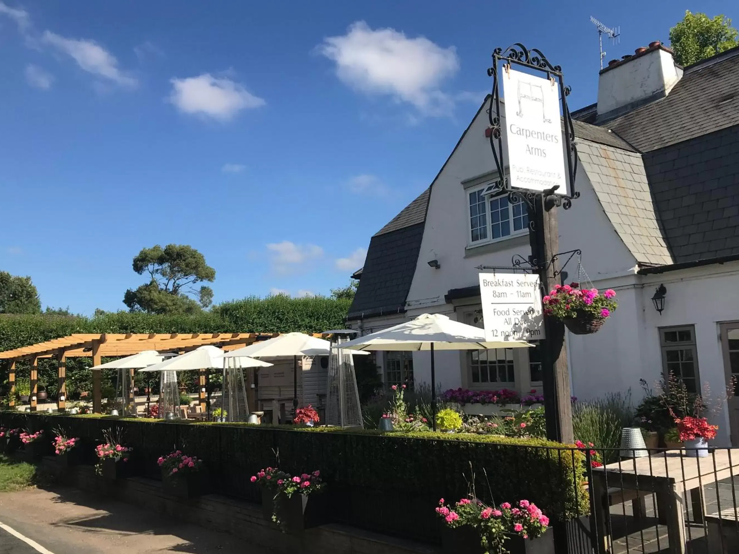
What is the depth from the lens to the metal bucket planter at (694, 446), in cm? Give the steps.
Edge pixels: (684, 447), (708, 447)
Physical size across the line of sight ≈ 23.5 cm
Size in pixels = 708 − 684 = 24 px
Focal length ≈ 580 px
Distance from the camera = focal length × physical size / size in pixels = 580 × 23.5 / 24 = 567.9 cm
